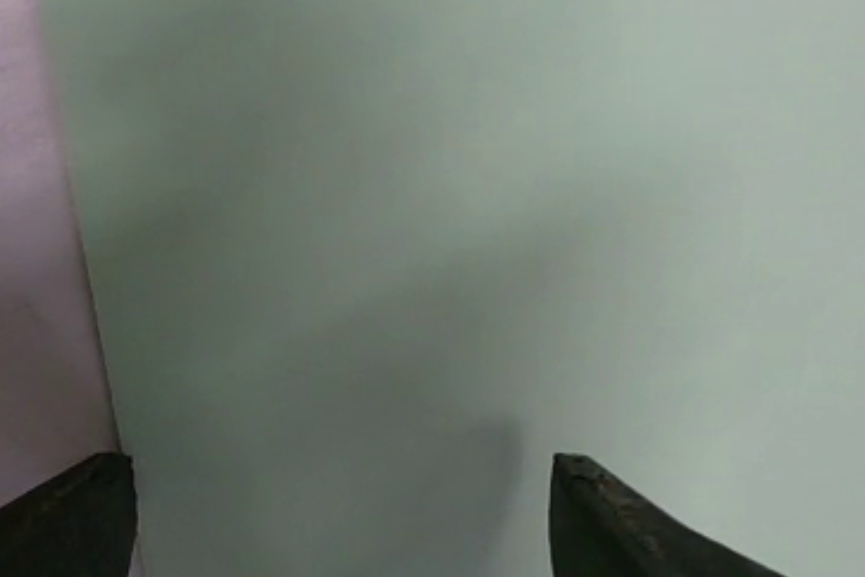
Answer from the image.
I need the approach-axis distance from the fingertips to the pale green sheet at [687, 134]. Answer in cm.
around 4.7cm
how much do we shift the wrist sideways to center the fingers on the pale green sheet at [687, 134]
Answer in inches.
right: 2.3in
